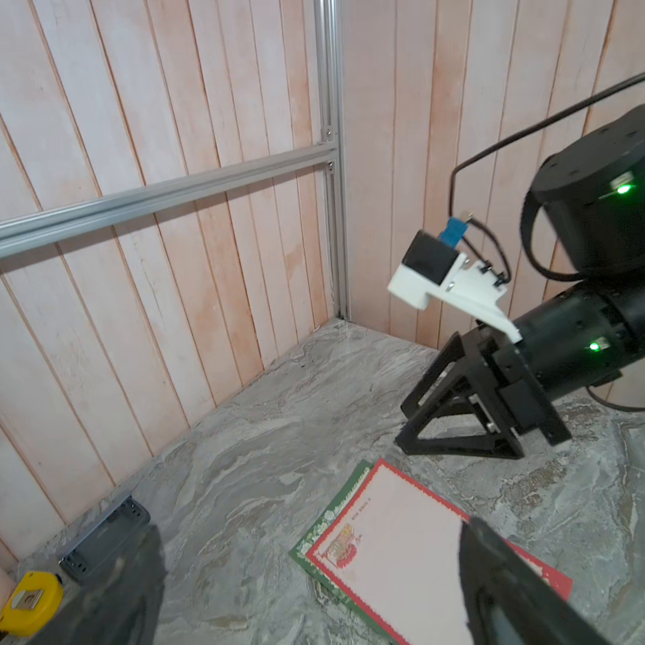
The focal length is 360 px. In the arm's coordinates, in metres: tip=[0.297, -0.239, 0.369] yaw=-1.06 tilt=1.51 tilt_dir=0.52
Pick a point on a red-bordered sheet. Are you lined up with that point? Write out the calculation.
Red-bordered sheet: at (396, 551)
Spot straight below the gripper: below the picture
Offset right in the picture: about 0.059 m
Offset up in the picture: about 0.195 m
Picture right, in the arm's axes = (cos(yaw), sin(yaw)) = (cos(-1.06), sin(-1.06)) = (0.489, -0.872)
Picture up, in the arm's axes = (-sin(yaw), cos(yaw)) = (0.872, 0.489)
Move = offset right * picture right + offset up * picture up = 0.059 * (0.489, -0.872) + 0.195 * (0.872, 0.489) = (0.199, 0.044) m
Target = tip + move = (0.297, -0.239) + (0.199, 0.044) = (0.496, -0.195) m
Length of the move = sqrt(0.199^2 + 0.044^2) = 0.204 m
Lined up (within 0.02 m)? 0.204 >= 0.02, so no
